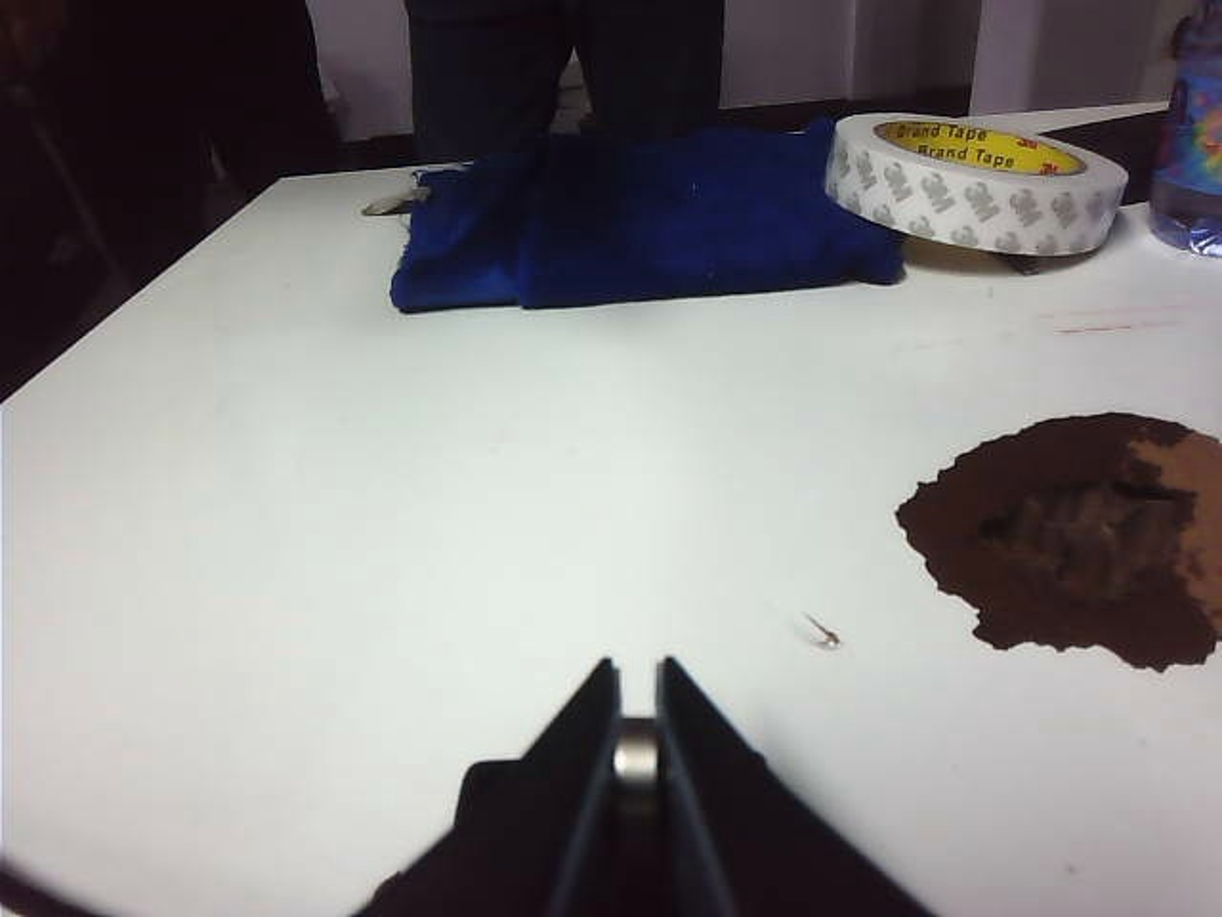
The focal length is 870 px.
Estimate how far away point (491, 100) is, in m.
1.11
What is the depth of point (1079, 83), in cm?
158.6
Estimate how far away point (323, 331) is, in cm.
34.3
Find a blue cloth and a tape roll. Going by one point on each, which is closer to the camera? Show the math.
Blue cloth: pixel (569, 220), depth ≈ 37.3 cm
Tape roll: pixel (944, 180), depth ≈ 30.3 cm
Compare the depths: 30.3 < 37.3
Answer: tape roll
